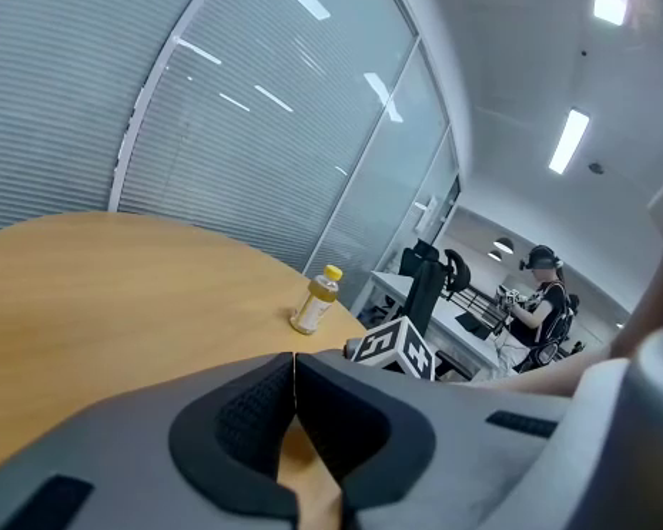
the point at (415, 221) z distance from camera	8 feet.
closer to viewer the point at (482, 342) vs the point at (475, 124)	The point at (482, 342).
nearest pick (the point at (367, 207), the point at (414, 372))	The point at (414, 372).
point-to-point distance the point at (415, 221)–the point at (254, 288)	8 feet.
depth to the point at (254, 288)	2 feet.
the point at (397, 262) depth	9 feet.
